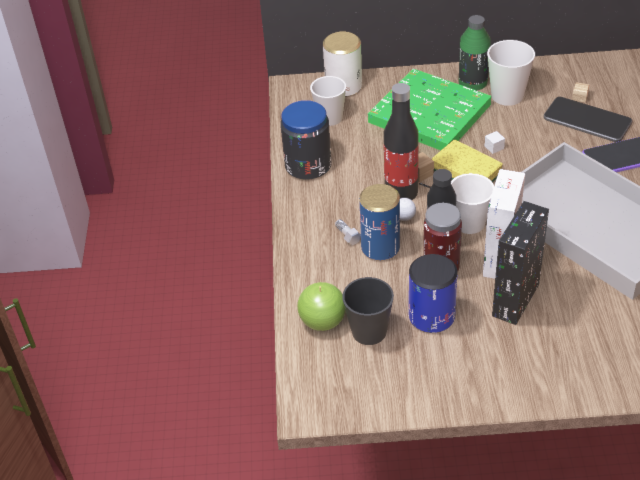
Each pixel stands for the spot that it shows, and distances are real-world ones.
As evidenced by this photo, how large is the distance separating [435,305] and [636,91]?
29.25 inches

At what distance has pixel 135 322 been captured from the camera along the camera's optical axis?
286.1 cm

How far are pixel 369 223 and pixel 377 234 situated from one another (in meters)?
0.025

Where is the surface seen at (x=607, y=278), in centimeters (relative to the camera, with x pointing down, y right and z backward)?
(6.2, 46.6, -171.9)

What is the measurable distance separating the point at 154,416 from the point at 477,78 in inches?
46.63

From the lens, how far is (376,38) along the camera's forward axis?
7.624ft

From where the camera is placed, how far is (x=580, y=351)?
163.1cm

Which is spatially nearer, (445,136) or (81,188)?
(445,136)

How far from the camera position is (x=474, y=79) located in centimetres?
208.4

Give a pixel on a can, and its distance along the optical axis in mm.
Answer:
(432, 293), 1603 mm

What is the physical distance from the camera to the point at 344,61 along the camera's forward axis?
204.7cm

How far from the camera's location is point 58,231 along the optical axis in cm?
291.0

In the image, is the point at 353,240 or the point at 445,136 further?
the point at 445,136

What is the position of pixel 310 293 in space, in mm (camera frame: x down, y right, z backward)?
(83, -15, -1654)

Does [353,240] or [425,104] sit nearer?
[353,240]

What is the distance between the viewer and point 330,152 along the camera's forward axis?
6.361 feet

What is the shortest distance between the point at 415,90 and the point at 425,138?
0.138 metres

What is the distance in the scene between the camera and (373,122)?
204.1 cm
